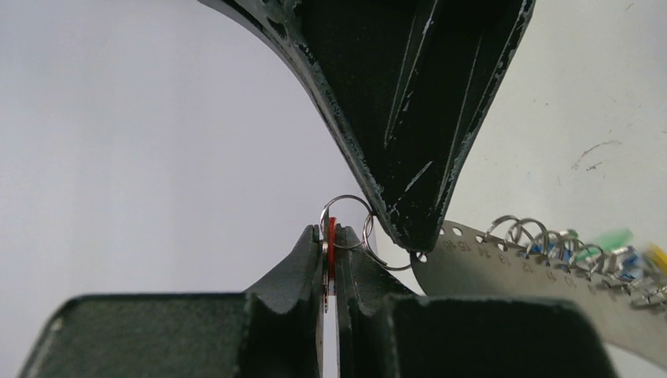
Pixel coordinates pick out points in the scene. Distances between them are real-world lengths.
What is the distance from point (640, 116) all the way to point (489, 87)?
11.75 inches

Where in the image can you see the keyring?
[523, 231]

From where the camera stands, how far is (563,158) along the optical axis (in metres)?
0.364

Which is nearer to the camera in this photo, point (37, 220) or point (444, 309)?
point (444, 309)

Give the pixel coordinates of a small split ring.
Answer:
(347, 210)

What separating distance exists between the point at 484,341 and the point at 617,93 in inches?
15.36

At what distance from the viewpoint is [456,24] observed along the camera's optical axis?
98mm

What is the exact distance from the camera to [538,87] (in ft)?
1.267

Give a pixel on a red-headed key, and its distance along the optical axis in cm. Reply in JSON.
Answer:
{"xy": [333, 246], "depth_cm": 11.5}

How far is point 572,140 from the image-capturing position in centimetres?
35.3

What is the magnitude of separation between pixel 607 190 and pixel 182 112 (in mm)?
630

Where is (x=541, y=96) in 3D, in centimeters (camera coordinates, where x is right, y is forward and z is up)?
(23.6, 38.4, 11.4)

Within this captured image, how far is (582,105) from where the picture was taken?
0.341m

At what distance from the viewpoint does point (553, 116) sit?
0.372m

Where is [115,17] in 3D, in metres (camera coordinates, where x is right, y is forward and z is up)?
(-0.397, 0.614, 0.325)

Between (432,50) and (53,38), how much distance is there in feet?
2.447

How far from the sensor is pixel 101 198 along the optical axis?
1.877 feet

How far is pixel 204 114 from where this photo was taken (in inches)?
24.56

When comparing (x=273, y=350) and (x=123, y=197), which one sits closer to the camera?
(x=273, y=350)

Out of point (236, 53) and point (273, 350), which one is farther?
point (236, 53)
